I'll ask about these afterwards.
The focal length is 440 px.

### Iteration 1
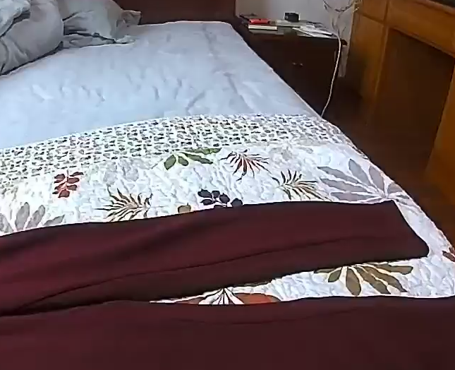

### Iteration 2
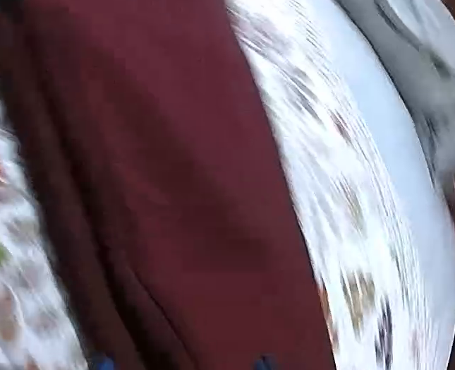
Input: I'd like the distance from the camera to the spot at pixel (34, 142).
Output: 16.7 centimetres.
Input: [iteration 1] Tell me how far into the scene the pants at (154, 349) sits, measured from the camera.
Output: 39.2 centimetres.
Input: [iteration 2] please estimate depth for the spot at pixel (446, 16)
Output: 141.9 centimetres.
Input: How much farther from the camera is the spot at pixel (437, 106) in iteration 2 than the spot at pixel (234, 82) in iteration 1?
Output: 21.1 centimetres.
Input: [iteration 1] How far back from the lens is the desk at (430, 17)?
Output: 171.1 centimetres.
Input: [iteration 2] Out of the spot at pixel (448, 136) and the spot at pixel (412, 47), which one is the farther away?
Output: The spot at pixel (448, 136).
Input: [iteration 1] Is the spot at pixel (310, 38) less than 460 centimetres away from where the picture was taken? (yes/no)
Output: Yes.
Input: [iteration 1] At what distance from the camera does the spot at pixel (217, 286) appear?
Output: 47.1 centimetres.
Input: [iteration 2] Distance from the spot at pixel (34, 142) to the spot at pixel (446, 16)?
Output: 168.0 centimetres.
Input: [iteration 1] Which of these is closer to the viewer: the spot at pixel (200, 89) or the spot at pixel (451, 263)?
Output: The spot at pixel (451, 263).
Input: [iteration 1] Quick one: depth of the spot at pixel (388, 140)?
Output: 215.1 centimetres.
